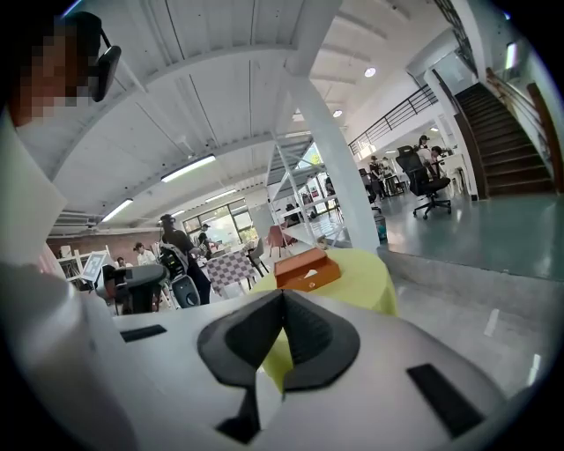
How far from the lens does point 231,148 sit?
2.63 meters

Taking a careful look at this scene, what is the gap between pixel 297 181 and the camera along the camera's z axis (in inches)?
86.41

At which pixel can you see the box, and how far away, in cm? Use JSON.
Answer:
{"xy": [307, 269], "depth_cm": 56.3}

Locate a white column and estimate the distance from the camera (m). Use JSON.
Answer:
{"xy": [339, 167], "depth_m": 1.285}

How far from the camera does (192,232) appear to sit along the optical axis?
5279mm

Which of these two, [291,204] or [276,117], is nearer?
[276,117]

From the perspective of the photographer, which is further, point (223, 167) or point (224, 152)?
point (223, 167)

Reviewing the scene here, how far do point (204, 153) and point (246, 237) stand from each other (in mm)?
3740

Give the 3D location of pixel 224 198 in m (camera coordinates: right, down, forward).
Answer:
(-2.597, -1.110, 5.354)

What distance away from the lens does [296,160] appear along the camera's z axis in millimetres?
2349

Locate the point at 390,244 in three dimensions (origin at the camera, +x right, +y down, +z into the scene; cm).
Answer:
(125.7, 23.7, 133.5)

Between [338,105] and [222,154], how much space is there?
655.6cm

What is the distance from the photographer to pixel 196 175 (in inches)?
130.84

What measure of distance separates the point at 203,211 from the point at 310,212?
5497 mm

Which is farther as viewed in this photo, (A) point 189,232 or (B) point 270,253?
(A) point 189,232

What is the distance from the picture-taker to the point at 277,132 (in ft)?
8.34

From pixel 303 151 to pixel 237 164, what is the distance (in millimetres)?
2554

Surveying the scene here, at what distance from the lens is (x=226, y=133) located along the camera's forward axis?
2264 mm

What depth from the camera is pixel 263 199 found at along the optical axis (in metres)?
5.73
